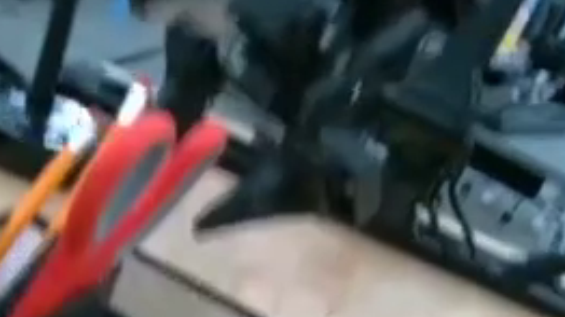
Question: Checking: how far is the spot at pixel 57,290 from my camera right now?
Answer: Approximately 22.7 cm.

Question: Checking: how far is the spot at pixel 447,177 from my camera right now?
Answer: Approximately 70.1 cm.

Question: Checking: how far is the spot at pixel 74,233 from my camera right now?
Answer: Approximately 21.2 cm.

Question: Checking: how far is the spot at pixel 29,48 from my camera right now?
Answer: Approximately 352.5 cm.

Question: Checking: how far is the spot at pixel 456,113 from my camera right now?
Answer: Approximately 66.7 cm.

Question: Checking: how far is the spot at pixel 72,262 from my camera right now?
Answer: Approximately 22.2 cm.

